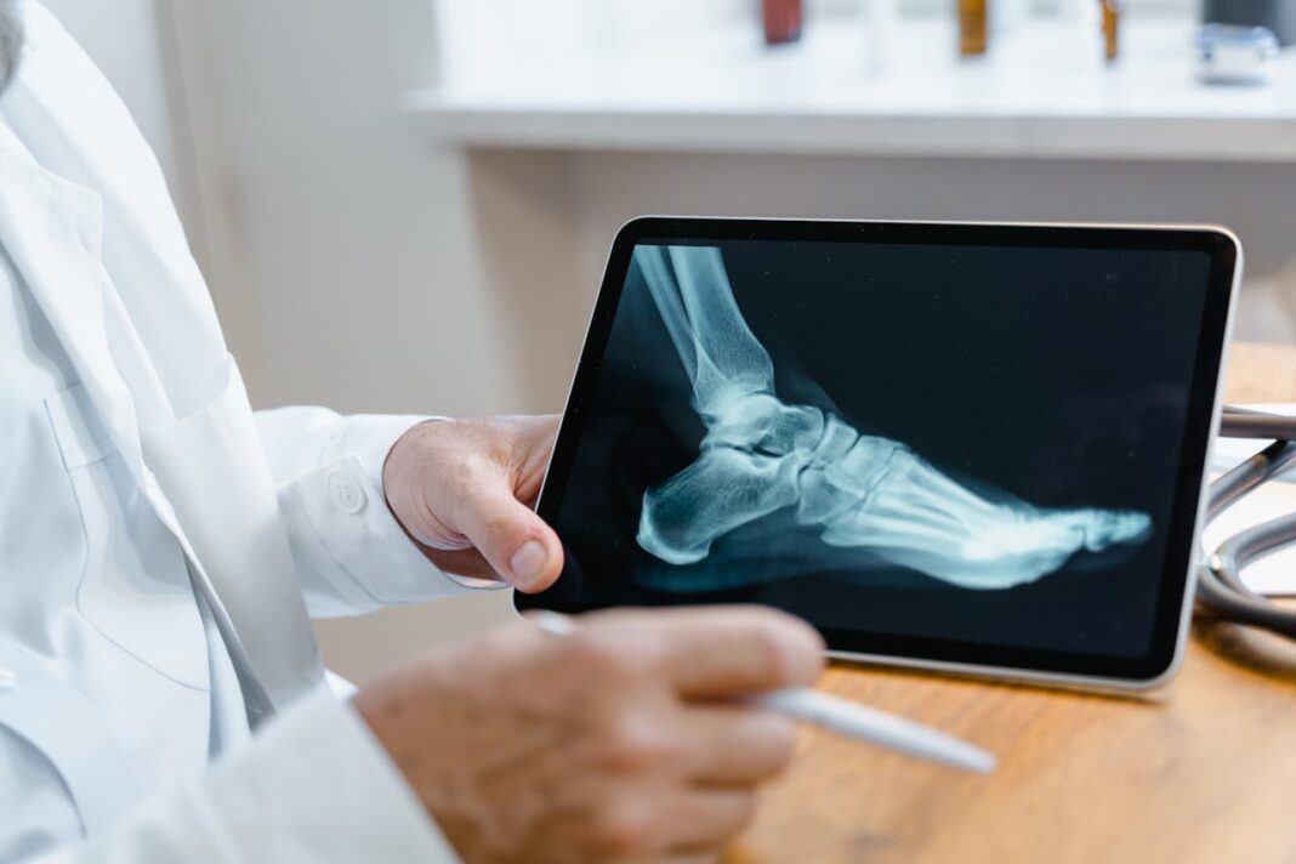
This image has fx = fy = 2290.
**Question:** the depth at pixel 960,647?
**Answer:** 83 cm

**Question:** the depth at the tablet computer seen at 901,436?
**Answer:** 87 cm

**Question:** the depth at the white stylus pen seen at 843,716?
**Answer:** 72 cm

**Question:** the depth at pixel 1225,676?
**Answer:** 84 cm

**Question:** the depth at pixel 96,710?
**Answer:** 97 cm

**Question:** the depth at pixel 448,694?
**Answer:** 74 cm

